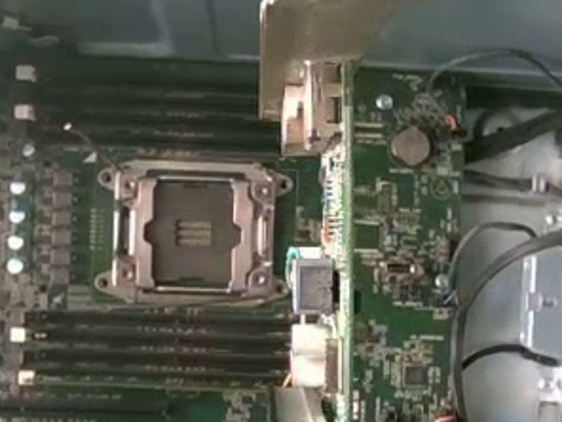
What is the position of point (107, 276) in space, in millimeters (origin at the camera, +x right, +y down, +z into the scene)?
(-92, 35, 394)

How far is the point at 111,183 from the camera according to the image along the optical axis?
399 millimetres

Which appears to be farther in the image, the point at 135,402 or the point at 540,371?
the point at 540,371

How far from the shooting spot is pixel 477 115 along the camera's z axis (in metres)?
0.423

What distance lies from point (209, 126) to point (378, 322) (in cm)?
13.8

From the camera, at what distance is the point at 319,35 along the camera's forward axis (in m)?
0.133

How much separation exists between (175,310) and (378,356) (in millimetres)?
112

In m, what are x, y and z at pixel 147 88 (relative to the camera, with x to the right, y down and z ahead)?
(-0.071, -0.064, 0.404)

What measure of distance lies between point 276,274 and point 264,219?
3.0cm

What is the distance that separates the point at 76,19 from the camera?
35.1 cm

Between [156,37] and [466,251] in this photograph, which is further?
[466,251]

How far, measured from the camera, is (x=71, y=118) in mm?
400

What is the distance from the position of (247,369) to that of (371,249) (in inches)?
3.62

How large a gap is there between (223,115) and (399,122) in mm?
95

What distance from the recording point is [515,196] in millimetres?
423

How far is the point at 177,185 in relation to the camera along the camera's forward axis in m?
0.399

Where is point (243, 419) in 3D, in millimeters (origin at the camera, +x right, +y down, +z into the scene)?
(-20, 111, 392)

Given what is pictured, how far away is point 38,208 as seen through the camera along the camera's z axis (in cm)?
39.7

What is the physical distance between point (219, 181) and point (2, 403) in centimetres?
16.3

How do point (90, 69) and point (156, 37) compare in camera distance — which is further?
point (90, 69)

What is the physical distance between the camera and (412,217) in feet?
1.330
